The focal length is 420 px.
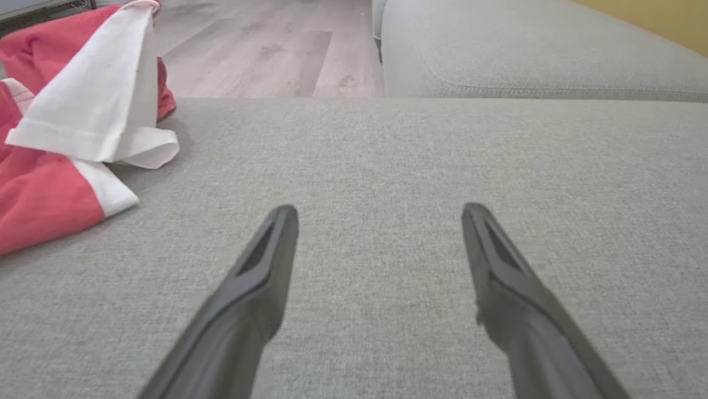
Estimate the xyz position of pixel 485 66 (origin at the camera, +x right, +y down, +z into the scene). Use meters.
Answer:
(0.199, -0.201, 0.613)

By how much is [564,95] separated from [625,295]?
47.5 centimetres

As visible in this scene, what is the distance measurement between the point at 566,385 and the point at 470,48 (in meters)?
0.688

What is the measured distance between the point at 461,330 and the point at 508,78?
502mm

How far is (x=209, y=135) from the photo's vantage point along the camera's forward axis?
0.348m

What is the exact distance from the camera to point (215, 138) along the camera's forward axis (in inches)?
13.41

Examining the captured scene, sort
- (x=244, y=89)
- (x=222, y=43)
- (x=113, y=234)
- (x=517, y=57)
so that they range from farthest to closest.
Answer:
1. (x=222, y=43)
2. (x=244, y=89)
3. (x=517, y=57)
4. (x=113, y=234)

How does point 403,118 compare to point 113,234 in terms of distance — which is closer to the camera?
point 113,234

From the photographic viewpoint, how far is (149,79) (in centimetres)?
29.7

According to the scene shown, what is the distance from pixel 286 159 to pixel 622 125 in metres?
0.289

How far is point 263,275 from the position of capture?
0.270ft

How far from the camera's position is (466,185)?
26.8 centimetres

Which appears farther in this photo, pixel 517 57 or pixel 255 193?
pixel 517 57

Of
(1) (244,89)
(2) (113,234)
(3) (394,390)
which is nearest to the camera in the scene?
(3) (394,390)

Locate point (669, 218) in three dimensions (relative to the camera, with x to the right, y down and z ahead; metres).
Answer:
(0.187, 0.012, 0.234)

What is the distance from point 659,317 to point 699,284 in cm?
3.7

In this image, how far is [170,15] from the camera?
8.629 ft

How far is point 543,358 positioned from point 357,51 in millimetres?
2008

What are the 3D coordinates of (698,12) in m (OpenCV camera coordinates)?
(0.706, -0.384, 0.779)

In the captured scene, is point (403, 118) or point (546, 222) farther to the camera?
point (403, 118)

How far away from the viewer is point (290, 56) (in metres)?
1.881

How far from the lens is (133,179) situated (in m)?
0.289

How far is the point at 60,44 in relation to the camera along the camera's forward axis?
31.4 cm
